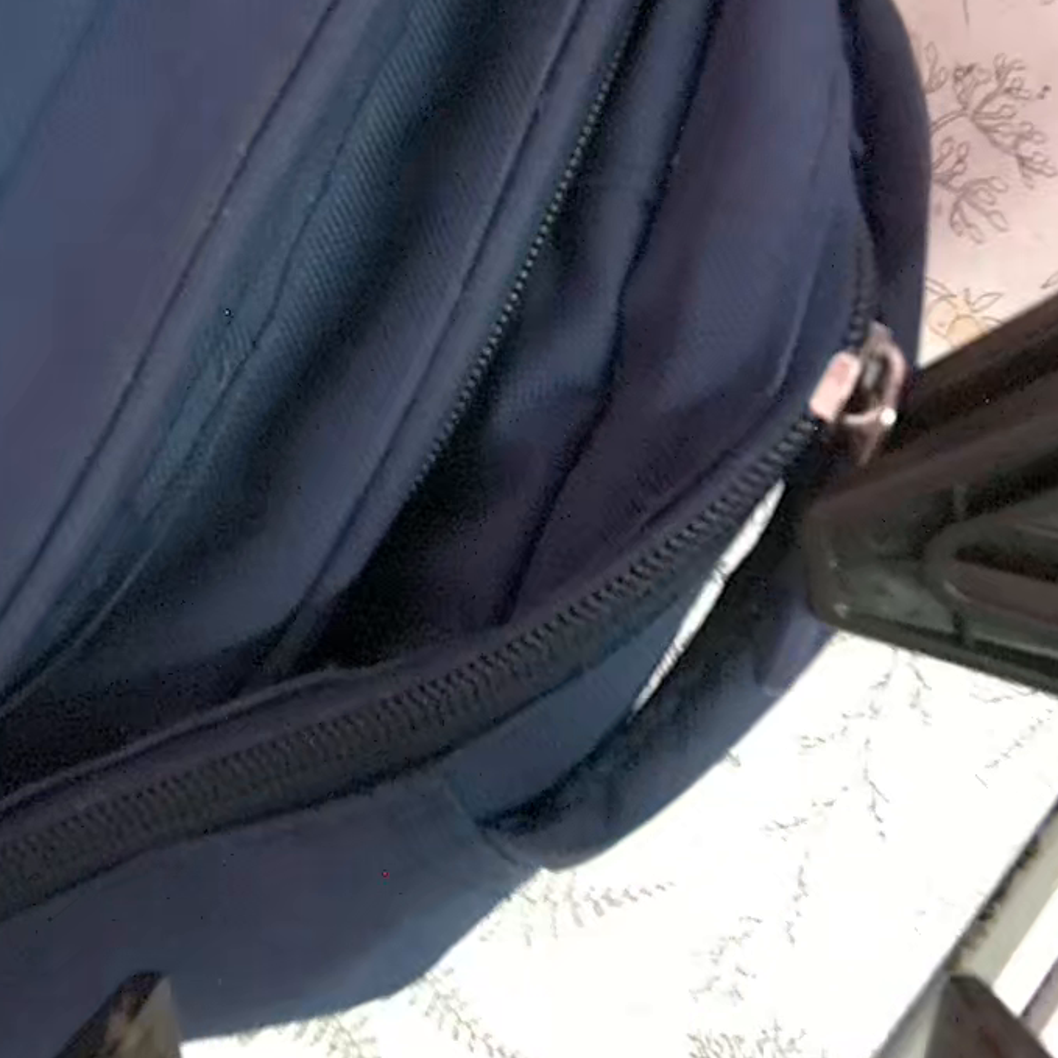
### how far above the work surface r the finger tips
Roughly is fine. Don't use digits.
five inches

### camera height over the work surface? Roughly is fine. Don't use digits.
nine inches

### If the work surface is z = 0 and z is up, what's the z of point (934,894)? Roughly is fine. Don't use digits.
zero inches

